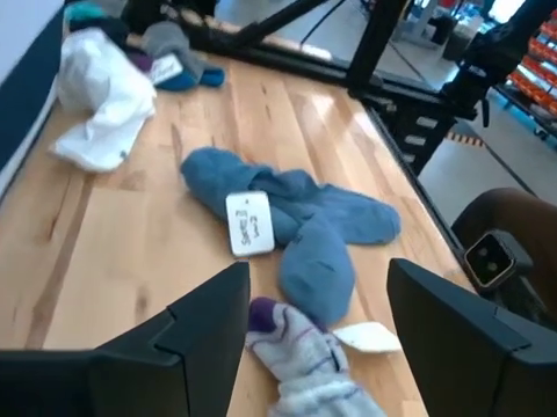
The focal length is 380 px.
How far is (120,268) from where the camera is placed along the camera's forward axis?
0.27 meters

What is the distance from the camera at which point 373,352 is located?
27.9cm

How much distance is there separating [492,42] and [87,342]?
776 millimetres

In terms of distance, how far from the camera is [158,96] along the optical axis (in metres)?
0.46

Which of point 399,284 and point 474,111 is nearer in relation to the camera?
point 399,284

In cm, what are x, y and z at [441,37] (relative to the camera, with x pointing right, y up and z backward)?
(219.6, 230.4, -499.5)

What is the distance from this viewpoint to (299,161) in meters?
0.45

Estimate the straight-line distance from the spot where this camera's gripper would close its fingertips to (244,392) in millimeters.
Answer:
155

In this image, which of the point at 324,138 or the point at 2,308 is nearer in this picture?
the point at 2,308

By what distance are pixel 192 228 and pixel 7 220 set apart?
0.13 meters

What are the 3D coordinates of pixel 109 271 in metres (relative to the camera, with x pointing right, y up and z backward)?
(-0.117, -0.044, -0.262)

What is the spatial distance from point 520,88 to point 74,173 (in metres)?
4.43

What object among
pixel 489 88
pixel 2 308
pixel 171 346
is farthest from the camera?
pixel 489 88

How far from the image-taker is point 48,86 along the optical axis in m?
0.34

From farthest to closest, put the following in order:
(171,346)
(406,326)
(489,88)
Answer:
(489,88), (406,326), (171,346)

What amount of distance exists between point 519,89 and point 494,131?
93.4cm

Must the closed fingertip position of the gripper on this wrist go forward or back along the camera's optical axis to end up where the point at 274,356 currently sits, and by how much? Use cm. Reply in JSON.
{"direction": "forward", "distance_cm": 12.5}

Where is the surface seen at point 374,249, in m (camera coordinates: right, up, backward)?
(0.095, -0.041, -0.371)

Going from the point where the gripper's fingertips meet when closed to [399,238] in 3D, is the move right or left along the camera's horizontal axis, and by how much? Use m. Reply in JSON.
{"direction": "right", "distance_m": 0.117}

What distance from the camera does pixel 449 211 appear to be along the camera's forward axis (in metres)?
1.94

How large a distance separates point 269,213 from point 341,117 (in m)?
0.32

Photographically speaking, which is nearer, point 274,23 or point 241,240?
point 241,240

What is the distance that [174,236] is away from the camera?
0.30m

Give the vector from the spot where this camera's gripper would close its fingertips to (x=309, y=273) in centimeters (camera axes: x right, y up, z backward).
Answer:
(1.0, -2.9, -17.1)

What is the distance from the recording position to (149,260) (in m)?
0.28

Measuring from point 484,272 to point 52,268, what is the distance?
14.57 inches

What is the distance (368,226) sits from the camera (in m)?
0.38
